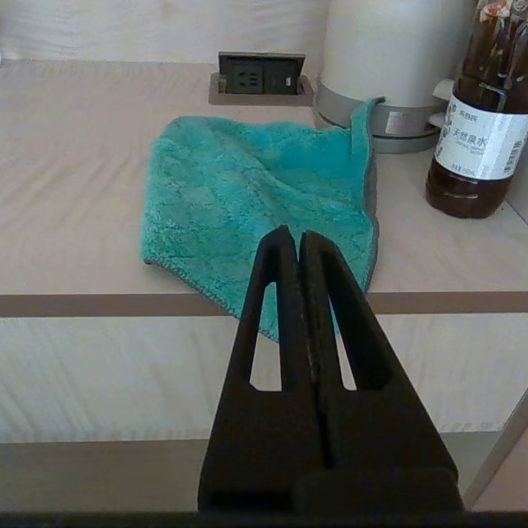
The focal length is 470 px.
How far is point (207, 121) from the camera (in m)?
0.481
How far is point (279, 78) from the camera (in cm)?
65.4
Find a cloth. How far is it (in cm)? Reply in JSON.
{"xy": [247, 178], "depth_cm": 39.6}
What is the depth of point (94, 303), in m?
0.326
